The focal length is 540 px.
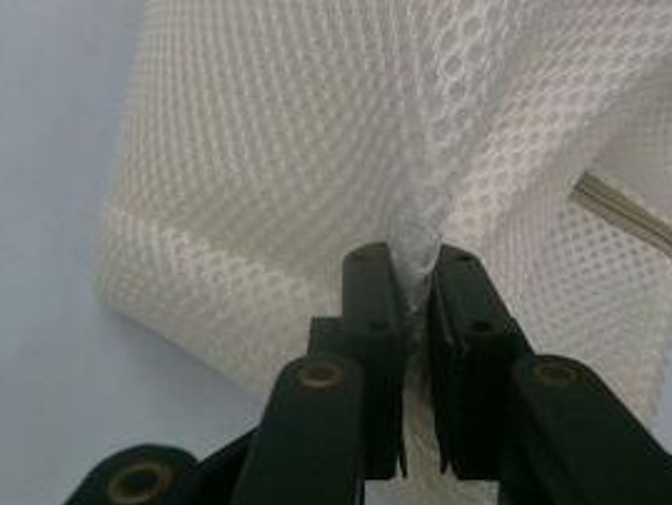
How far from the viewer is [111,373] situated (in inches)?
6.73

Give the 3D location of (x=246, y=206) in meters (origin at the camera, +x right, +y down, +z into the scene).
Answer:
(-0.021, -0.011, 0.130)

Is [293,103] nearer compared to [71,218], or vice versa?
[293,103]

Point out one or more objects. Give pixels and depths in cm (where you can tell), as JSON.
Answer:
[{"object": "beige zipper strip", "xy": [633, 218], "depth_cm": 18.4}, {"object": "mesh bag", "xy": [326, 118]}]

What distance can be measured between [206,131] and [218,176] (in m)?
0.012

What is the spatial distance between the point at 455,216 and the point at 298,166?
3.7 cm

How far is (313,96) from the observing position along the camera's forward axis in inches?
4.64

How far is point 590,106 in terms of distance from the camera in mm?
132

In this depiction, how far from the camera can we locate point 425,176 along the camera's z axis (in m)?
0.096

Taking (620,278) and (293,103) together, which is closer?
(293,103)

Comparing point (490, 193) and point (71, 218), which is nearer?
point (490, 193)

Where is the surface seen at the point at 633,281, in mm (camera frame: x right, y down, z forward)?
(102, 10, 181)

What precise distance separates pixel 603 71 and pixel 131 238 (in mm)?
127

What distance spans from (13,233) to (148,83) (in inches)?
2.84

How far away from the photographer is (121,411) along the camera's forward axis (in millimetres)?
167

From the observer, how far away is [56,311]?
173mm

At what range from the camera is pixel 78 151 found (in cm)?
19.3

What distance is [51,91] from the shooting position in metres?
0.197
